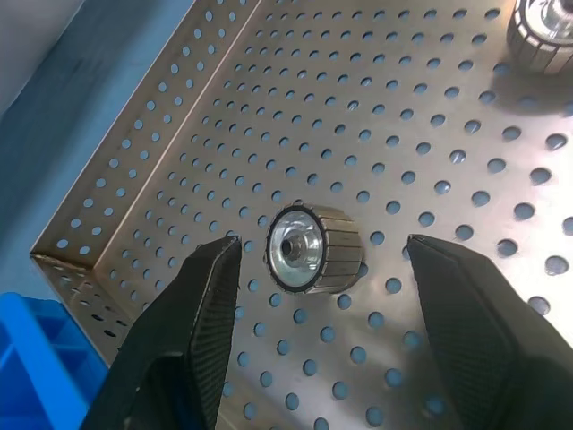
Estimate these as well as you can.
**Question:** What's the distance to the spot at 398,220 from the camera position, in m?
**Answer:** approx. 0.144 m

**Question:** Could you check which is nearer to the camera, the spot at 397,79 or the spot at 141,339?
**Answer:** the spot at 141,339

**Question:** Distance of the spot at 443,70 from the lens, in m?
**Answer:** approx. 0.161 m

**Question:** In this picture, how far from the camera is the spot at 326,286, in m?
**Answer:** approx. 0.130 m

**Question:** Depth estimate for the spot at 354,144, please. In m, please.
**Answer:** approx. 0.170 m

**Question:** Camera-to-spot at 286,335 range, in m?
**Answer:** approx. 0.150 m

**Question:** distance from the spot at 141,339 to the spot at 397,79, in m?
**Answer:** approx. 0.163 m

